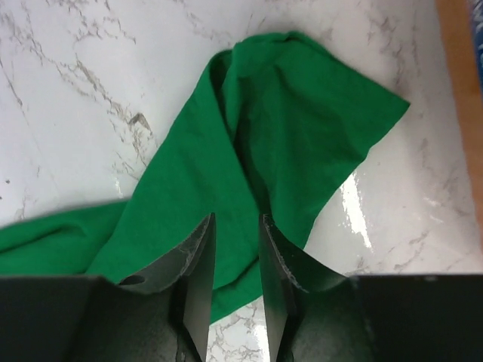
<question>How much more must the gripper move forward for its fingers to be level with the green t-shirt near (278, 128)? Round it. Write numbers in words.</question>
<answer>four inches</answer>
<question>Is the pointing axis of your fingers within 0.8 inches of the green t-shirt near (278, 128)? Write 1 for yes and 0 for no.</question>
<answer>0</answer>
